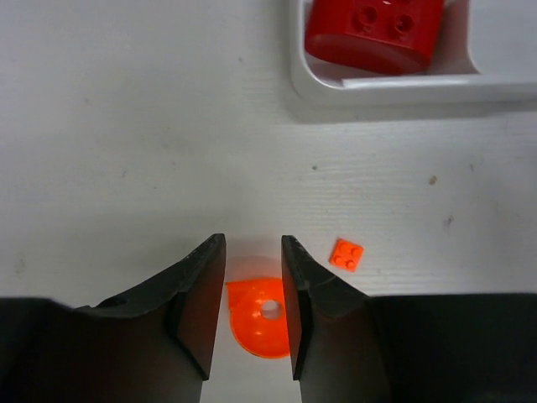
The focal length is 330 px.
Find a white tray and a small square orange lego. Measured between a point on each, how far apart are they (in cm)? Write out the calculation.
White tray: pixel (485, 56), depth ≈ 18.3 cm
Small square orange lego: pixel (347, 253), depth ≈ 19.6 cm
Offset across the image ≈ 13.5 cm
Depth offset = 19.6 − 18.3 = 1.3 cm
Total distance = √(offset across the image² + depth offset²) = √(13.5² + 1.3²) = 13.6 cm
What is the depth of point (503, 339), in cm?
3.1
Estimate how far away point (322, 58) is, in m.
0.17
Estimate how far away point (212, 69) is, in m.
0.18
